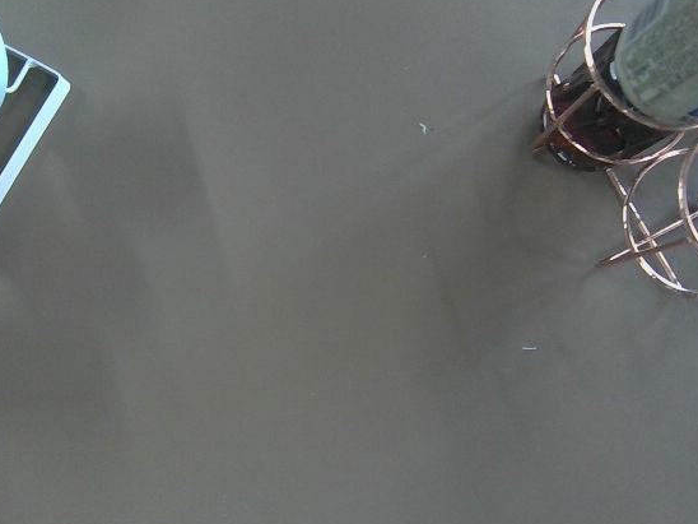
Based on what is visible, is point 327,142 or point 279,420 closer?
point 279,420

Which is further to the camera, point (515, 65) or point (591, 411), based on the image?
point (515, 65)

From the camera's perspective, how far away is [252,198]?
0.399 meters

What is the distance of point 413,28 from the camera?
0.417 meters

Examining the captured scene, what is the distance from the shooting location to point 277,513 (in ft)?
1.224

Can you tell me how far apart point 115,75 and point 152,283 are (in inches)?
5.82

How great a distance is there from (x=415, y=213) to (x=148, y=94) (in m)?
0.201

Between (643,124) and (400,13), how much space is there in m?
0.196

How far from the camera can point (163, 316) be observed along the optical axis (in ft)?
1.274

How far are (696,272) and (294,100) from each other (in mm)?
293

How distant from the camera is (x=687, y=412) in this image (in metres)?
0.385

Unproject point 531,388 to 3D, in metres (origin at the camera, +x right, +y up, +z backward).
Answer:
(0.119, -0.082, -0.385)

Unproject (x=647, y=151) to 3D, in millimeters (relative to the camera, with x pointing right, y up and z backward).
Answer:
(193, 71, -386)

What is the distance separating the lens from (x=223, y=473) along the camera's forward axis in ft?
1.233

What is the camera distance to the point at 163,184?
400 mm

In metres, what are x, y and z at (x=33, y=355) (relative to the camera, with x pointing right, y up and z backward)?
(-0.207, -0.061, -0.384)

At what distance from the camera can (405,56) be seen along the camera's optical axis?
414 mm

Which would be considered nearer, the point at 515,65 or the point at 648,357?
the point at 648,357

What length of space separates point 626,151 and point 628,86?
0.208 feet

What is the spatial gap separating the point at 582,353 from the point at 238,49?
31.0cm

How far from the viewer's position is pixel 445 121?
0.408 metres
